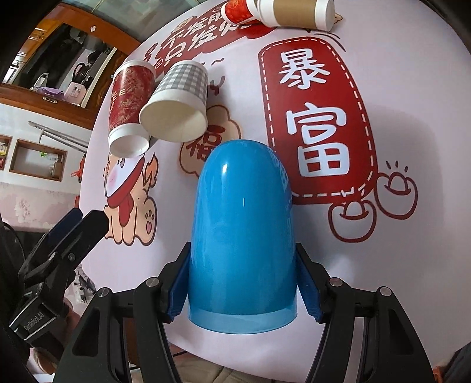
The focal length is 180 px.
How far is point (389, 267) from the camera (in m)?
0.100
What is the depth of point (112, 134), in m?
0.180
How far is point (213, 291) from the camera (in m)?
0.077
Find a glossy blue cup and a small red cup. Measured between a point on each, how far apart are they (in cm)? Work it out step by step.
Glossy blue cup: at (243, 266), depth ≈ 7.7 cm
Small red cup: at (134, 79), depth ≈ 19.3 cm
Gap in the image plane ≈ 27.7 cm
Depth gap = 19.3 - 7.7 = 11.6 cm
Distance = √(gap in the image plane² + depth gap²) = √(27.7² + 11.6²) = 30.0 cm
